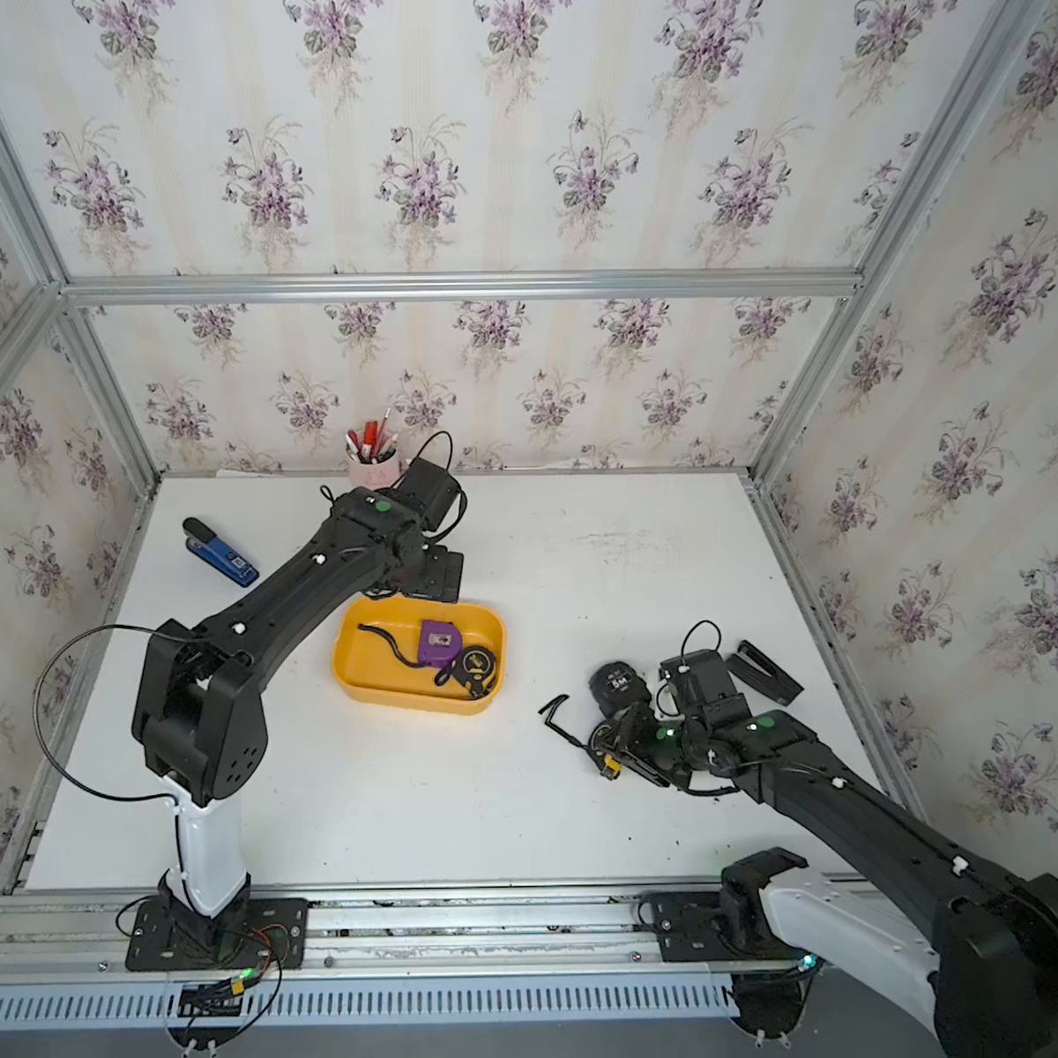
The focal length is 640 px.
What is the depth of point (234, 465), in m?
1.249
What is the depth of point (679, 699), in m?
0.703
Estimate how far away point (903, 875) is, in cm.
46.9
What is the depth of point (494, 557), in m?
1.098
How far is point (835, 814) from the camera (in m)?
0.525
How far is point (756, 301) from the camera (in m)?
1.019
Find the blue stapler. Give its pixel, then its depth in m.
(206, 546), 1.077 m
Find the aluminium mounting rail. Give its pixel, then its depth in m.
(513, 960), 0.739 m
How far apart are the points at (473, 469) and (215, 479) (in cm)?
50.0
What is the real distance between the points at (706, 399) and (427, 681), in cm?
71.2
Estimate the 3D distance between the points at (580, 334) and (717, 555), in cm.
44.5
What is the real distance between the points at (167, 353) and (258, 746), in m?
0.783
